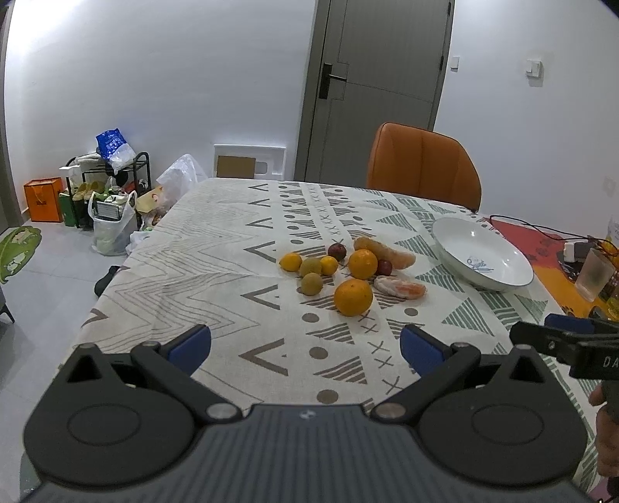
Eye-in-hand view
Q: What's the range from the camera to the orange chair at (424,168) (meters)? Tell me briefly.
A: The depth is 0.92m.
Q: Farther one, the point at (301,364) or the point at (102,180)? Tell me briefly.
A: The point at (102,180) is more distant.
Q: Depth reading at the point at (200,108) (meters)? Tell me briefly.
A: 1.52m or so.
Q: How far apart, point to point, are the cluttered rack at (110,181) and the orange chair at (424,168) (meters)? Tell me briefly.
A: About 1.83m apart.
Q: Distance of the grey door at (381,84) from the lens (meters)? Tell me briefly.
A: 1.53m, roughly.
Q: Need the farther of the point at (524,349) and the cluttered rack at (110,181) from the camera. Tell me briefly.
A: The cluttered rack at (110,181) is further.
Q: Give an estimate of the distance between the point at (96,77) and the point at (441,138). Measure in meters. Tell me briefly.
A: About 2.09m.
